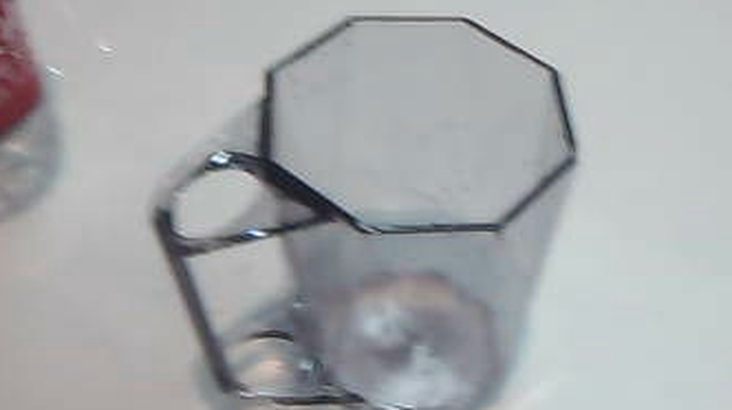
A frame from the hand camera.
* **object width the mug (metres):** 0.09
